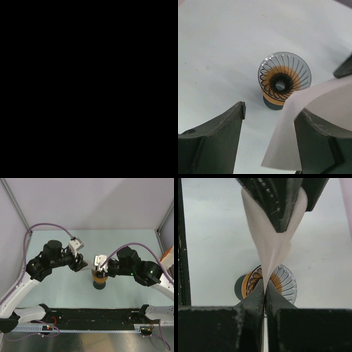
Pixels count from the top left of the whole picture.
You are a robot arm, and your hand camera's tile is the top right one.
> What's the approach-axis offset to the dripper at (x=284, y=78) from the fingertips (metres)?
0.162 metres.
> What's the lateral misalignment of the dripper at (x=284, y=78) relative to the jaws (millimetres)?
Right: 40 millimetres.
